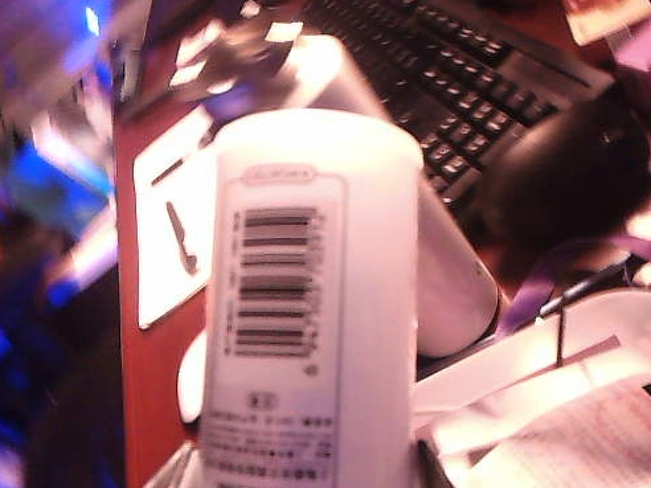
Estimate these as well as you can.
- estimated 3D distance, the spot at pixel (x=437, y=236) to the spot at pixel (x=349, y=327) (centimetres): 21
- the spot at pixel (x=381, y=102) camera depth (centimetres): 50
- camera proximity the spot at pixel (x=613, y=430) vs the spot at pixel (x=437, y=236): spot at pixel (x=613, y=430)
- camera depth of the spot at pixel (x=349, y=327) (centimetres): 9
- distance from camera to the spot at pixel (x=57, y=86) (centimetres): 118
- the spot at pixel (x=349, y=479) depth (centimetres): 9
